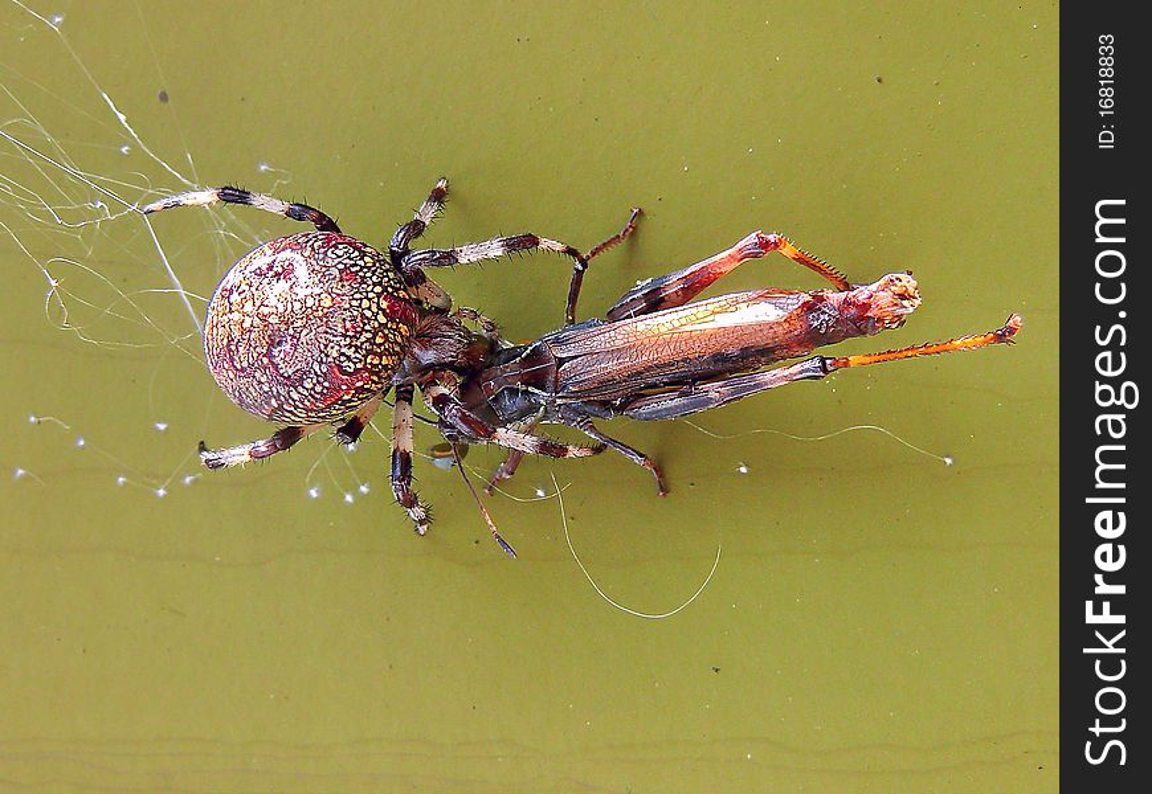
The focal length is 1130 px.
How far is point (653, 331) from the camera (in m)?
0.068
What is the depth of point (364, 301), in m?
0.072
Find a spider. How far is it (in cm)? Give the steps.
Position in the image: (362, 334)
Edge pixels: (143, 211), (600, 445)
Size in pixels = √((600 - 143)² + (445 - 211)²) = 513 px
Actual size ≈ 3.3 cm
Distance = focal length · actual size / size in pixels = 1130 · 3.3 / 513 = 7.3 cm
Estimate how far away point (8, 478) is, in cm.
9.5
